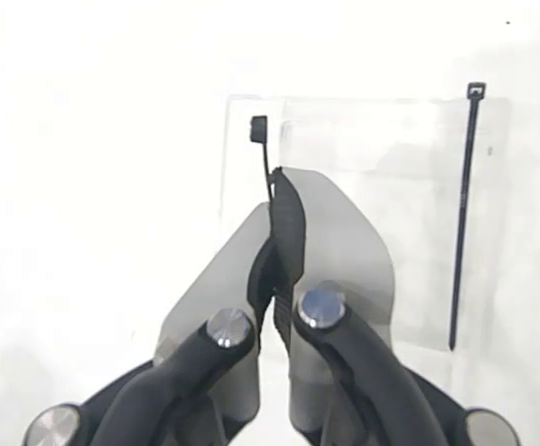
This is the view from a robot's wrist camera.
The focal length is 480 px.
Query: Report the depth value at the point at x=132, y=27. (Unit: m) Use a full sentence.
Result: The depth of the point at x=132, y=27 is 0.228 meters.
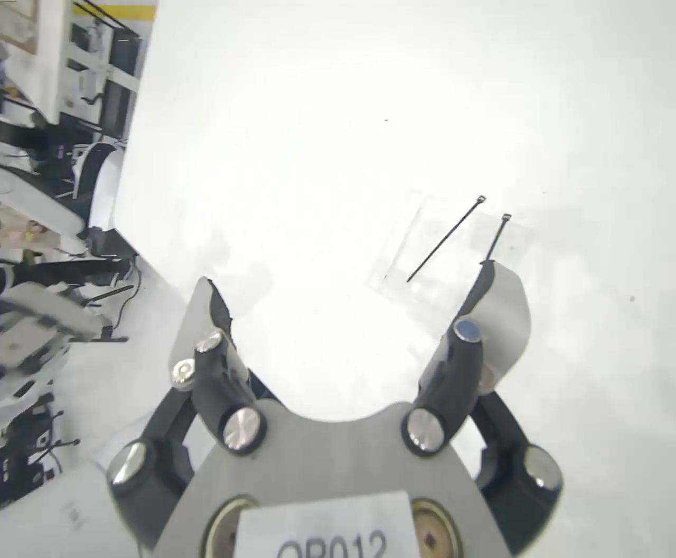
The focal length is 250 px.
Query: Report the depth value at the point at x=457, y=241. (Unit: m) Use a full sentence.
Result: The depth of the point at x=457, y=241 is 0.214 meters.
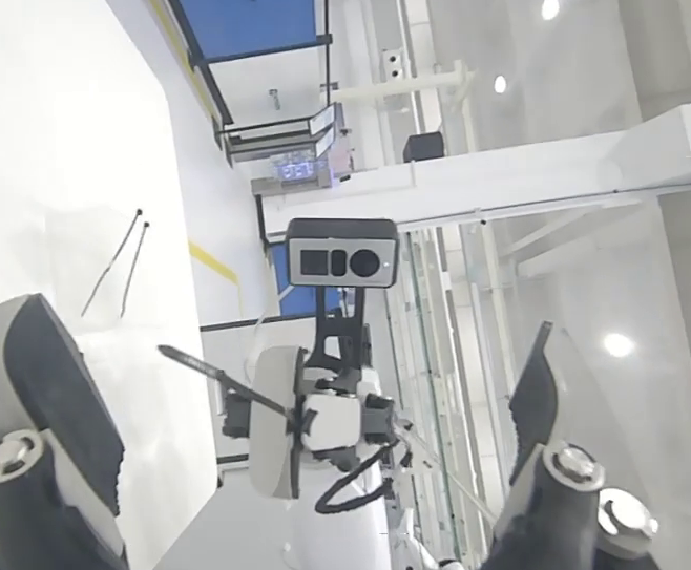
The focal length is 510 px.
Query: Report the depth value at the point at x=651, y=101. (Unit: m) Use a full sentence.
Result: The depth of the point at x=651, y=101 is 3.538 meters.
